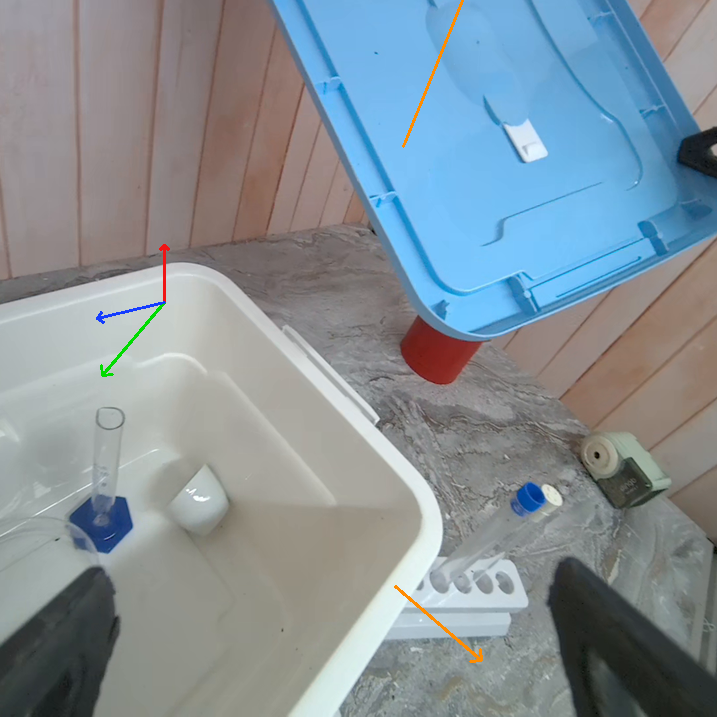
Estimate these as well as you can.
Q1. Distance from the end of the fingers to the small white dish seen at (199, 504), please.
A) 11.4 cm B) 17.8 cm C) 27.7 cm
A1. C)

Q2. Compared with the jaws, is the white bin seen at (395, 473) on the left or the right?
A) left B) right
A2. B)

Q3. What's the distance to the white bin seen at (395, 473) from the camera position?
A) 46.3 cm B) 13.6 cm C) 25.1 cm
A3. C)

